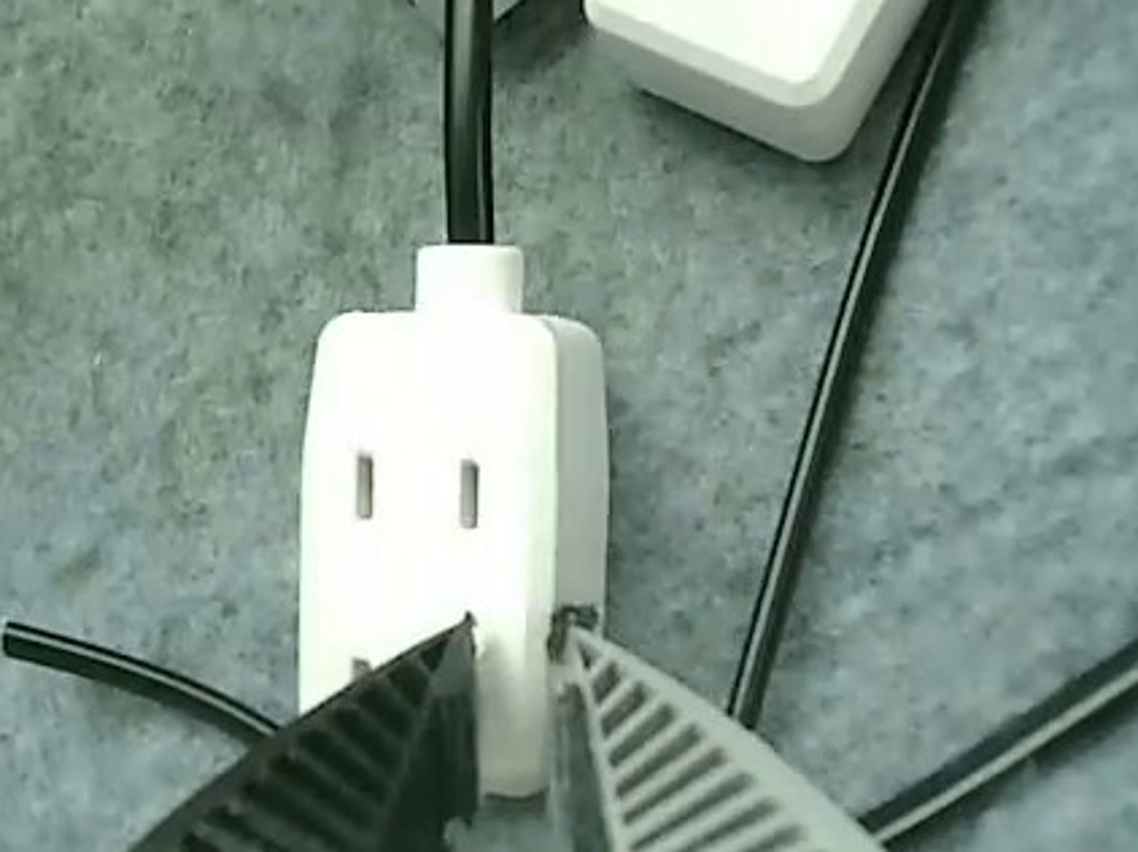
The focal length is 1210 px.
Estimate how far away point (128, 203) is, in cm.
16.8
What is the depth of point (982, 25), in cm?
13.1
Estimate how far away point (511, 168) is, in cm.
14.9
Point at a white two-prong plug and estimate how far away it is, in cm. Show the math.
Pixel: (457, 465)
Endpoints: (302, 516), (604, 522)
Size in pixels = √((604 − 302)² + (522 − 516)²) = 302 px
True size ≈ 3.3 cm
Distance from the camera = focal length × true size ÷ size in pixels = 1210 × 3.3 ÷ 302 = 13.2 cm
